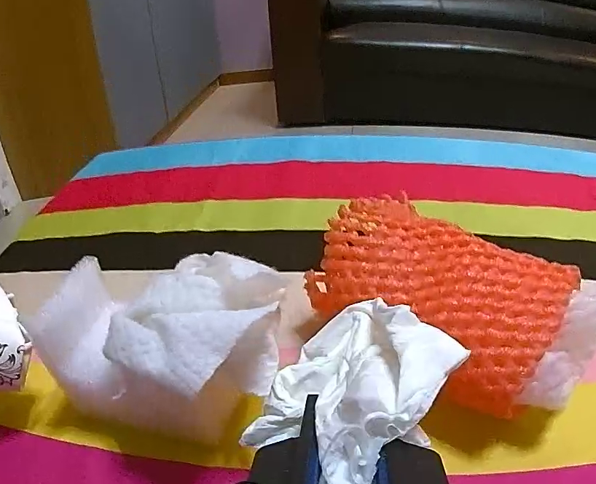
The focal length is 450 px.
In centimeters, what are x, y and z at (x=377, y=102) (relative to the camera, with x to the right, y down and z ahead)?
(28.3, -52.5, 161.2)

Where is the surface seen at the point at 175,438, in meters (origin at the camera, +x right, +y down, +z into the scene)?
(-0.056, 0.084, 0.180)

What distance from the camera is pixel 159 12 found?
1.56 metres

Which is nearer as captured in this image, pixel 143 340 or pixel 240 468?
pixel 143 340

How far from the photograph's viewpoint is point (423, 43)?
4.777ft

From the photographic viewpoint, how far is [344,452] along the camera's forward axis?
9.7cm

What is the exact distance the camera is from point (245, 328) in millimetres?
147

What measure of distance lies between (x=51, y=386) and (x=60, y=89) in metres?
1.36

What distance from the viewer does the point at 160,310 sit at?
0.15 metres

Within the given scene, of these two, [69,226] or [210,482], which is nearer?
[210,482]

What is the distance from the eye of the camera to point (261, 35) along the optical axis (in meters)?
2.25

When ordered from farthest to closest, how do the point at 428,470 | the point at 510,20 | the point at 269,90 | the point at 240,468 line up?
the point at 269,90
the point at 510,20
the point at 240,468
the point at 428,470

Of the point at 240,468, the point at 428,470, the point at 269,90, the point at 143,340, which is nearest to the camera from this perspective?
the point at 428,470

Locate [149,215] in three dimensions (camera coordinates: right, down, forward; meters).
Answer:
(-0.119, -0.024, 0.348)

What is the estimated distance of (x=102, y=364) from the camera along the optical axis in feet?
0.56

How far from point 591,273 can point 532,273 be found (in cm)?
11.5

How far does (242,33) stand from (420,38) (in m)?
1.14

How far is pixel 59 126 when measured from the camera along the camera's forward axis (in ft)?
4.39

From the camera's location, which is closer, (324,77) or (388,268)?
(388,268)

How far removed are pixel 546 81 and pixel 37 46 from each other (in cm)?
176.8

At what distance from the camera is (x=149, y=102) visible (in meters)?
1.57
